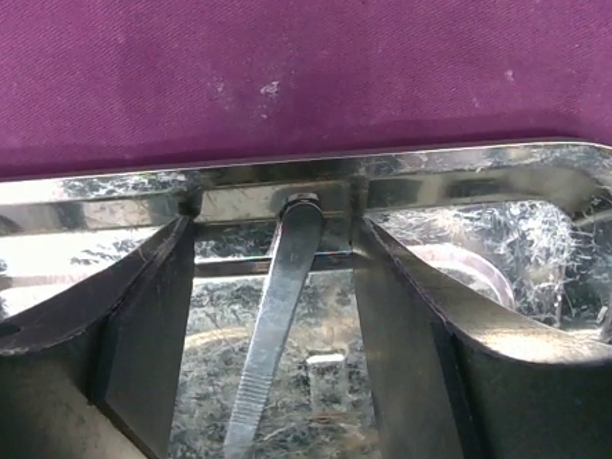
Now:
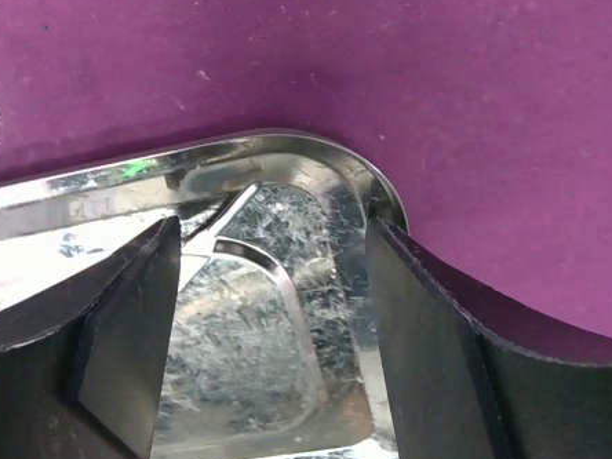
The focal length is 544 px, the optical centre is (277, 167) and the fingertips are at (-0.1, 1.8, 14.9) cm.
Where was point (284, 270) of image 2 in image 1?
[511, 292]
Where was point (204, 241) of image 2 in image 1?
[444, 250]
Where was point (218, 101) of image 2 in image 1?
[512, 104]
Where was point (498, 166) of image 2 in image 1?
out of view
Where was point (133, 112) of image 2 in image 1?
[421, 103]
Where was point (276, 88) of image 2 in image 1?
[576, 99]
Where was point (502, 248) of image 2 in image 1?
out of view
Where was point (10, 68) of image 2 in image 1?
[312, 38]
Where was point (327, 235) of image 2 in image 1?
[567, 259]
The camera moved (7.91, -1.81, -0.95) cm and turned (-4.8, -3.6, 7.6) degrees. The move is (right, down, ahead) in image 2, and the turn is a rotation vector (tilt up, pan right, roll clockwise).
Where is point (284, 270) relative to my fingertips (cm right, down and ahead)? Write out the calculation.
Match in image 1: (511, 292)
Lens distortion: small
With the camera's turn undone = (511, 292) rotated by (4.8, 3.6, -7.6) degrees = (561, 213)
Shift in x = 561 - 284 = 277 px
Pixels from centre = 561 - 277 = 284 px
Depth = (focal length · move right - pixels from centre · move ahead) / shift = (544 · 7.91 - 284 · (-0.95)) / 277 = (4303.04 - (-269.8)) / 277 = 4572.84 / 277 = 16.5 cm
Right of the camera = (x - centre x) · depth / focal length = (284 - 277) · 16.5 / 544 = 0.2 cm
Down from the camera = (y - centre y) · depth / focal length = (270 - 167) · 16.5 / 544 = 3.1 cm
Offset = (right, down, depth) - fingertips = (0.2, 3.1, 16.5) - (-0.1, 1.8, 14.9) = (0.3, 1.3, 1.6) cm
Would the fingertips close on that exact spot? no
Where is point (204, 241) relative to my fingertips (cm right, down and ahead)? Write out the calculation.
Match in image 1: (444, 250)
Lens distortion: small
With the camera's turn undone = (444, 250) rotated by (4.8, 3.6, -7.6) degrees = (487, 180)
Shift in x = 487 - 204 = 283 px
Pixels from centre = 487 - 277 = 210 px
Depth = (focal length · move right - pixels from centre · move ahead) / shift = (544 · 7.91 - 210 · (-0.95)) / 283 = (4303.04 - (-199.5)) / 283 = 4502.54 / 283 = 15.9 cm
Right of the camera = (x - centre x) · depth / focal length = (204 - 277) · 15.9 / 544 = -2.1 cm
Down from the camera = (y - centre y) · depth / focal length = (241 - 167) · 15.9 / 544 = 2.2 cm
Offset = (right, down, depth) - fingertips = (-2.1, 2.2, 15.9) - (-0.1, 1.8, 14.9) = (-2.0, 0.4, 1.0) cm
Would the fingertips close on that exact spot? yes
